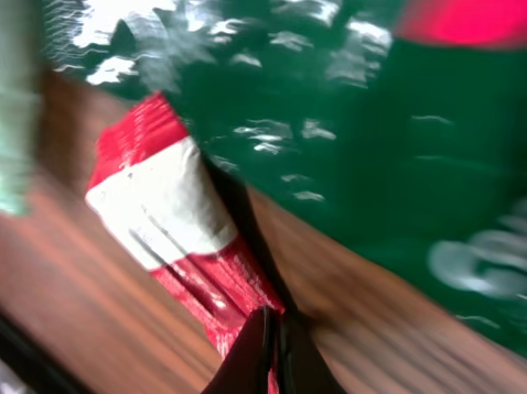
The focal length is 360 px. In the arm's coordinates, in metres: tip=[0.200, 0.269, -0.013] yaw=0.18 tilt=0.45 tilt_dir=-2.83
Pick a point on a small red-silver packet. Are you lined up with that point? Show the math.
Small red-silver packet: pixel (153, 199)
Going straight down, the gripper lands at: (280, 319)
Error right in the picture ≈ -0.025 m
Error up in the picture ≈ 0.038 m
Picture right, in the arm's axes = (cos(yaw), sin(yaw)) = (cos(0.18), sin(0.18)) = (0.984, 0.179)
Picture up, in the arm's axes = (-sin(yaw), cos(yaw)) = (-0.179, 0.984)
Move = error right × picture right + error up × picture up = -0.025 × (0.984, 0.179) + 0.038 × (-0.179, 0.984) = (-0.031, 0.033) m
Target = tip + move = (0.200, 0.269) + (-0.031, 0.033) = (0.169, 0.302) m
Length of the move = √((-0.031)² + 0.033²) = 0.045 m
Lined up (within 0.02 m)? 0.045 ≥ 0.02, so no
